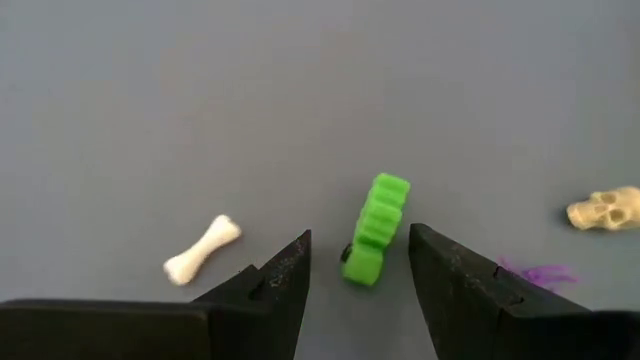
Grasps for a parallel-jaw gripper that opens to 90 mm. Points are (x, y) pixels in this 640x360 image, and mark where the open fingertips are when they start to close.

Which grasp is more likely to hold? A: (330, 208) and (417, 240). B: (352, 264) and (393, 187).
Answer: A

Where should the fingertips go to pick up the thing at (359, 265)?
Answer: [[324, 215], [418, 247]]

